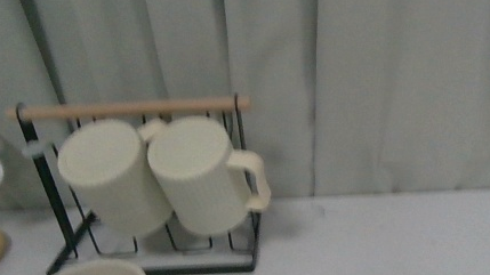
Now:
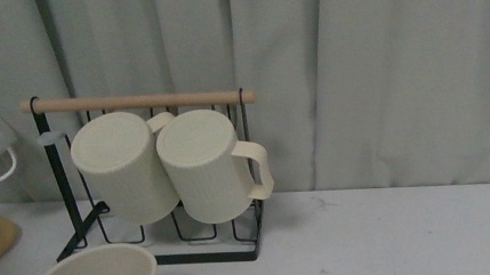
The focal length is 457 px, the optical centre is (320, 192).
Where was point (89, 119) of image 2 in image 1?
[79, 125]
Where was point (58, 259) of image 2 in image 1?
[48, 273]
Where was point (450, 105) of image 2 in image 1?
[454, 110]
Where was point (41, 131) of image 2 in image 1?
[28, 140]
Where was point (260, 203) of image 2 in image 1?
[258, 213]
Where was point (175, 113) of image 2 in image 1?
[168, 120]
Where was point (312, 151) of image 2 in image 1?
[311, 157]
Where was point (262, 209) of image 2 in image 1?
[259, 218]
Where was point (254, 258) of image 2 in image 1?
[251, 270]
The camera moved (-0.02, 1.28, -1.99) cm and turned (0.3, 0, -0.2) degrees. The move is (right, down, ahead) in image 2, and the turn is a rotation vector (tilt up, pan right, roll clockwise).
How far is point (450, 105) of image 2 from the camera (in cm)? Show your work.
Match in image 1: (454, 110)
Lens distortion: small
Without the rotation = (454, 110) rotated by (-0.3, 0, 0.2) degrees = (454, 113)
Shift in y = 113 - 105 = 8 px, too small to triangulate
Depth by eye: about 56.4 cm
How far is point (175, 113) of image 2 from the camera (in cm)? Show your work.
Match in image 1: (168, 120)
Lens distortion: small
Without the rotation = (168, 120) rotated by (-0.3, 0, 0.2) degrees = (168, 122)
Shift in y = 122 - 113 = 9 px, too small to triangulate
Depth by eye: about 50.6 cm
